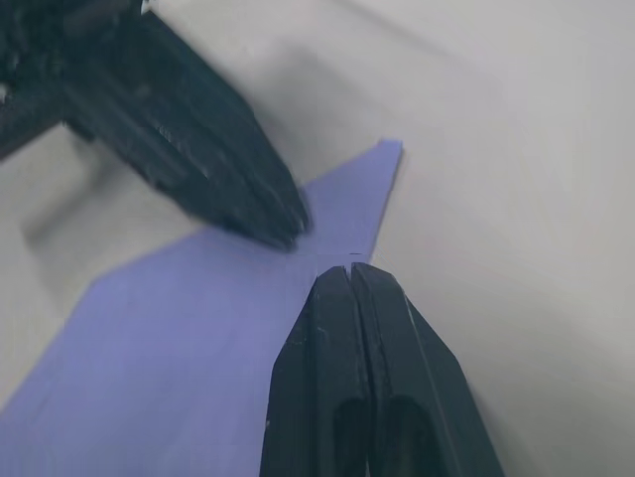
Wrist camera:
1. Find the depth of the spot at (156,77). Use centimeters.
10.4
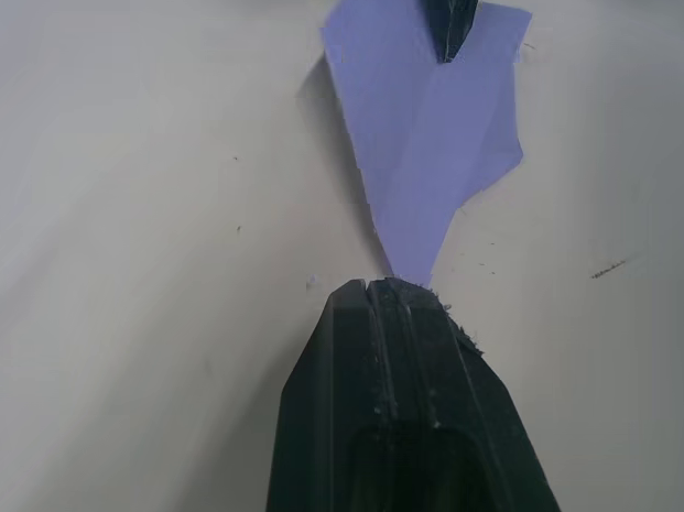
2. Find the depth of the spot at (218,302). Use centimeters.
13.7
